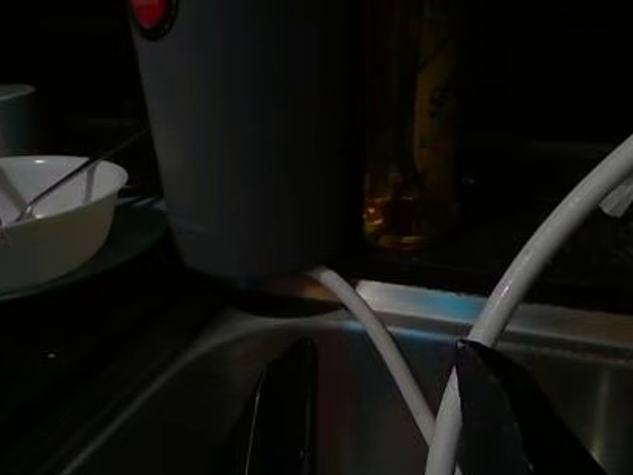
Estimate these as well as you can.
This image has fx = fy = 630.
pixel [453, 170] z distance from camera	15.6 in
measured depth of pixel [55, 253]	12.8 in
measured depth of pixel [182, 105]	13.1 in
farther one between pixel [465, 358] and pixel [285, 293]	pixel [285, 293]
sensor-to-pixel [202, 78] distance	12.7 in
sensor-to-pixel [232, 387] distance	14.6 in
distance from pixel [232, 387] to pixel [202, 78]	6.9 in
